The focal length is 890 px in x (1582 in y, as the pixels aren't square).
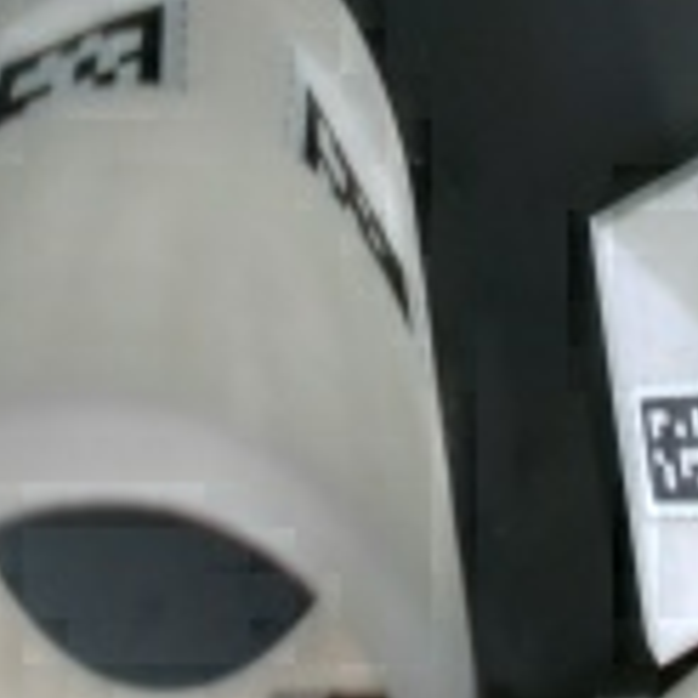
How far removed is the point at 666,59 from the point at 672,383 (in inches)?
2.21

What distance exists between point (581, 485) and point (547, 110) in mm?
70

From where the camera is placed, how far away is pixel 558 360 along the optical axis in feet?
0.922

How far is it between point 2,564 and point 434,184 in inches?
5.67

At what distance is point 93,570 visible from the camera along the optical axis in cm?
27.8

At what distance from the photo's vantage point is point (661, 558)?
0.282 m

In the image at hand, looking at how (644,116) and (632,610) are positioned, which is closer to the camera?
(644,116)

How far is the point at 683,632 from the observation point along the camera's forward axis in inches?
11.27

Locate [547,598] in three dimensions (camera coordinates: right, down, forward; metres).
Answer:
(0.065, 0.046, 0.293)

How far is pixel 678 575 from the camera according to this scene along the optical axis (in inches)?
11.10

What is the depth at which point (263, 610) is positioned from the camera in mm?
284

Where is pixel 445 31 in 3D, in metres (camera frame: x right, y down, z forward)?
(0.029, -0.053, 0.263)

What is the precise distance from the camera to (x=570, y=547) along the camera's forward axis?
291 mm

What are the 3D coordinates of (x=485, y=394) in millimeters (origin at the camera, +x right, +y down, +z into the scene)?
(43, 8, 281)

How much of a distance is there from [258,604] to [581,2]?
144mm

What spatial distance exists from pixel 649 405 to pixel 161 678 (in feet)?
0.519

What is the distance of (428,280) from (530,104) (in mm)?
43

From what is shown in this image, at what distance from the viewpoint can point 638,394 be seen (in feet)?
0.893

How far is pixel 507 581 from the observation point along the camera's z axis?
0.291 metres
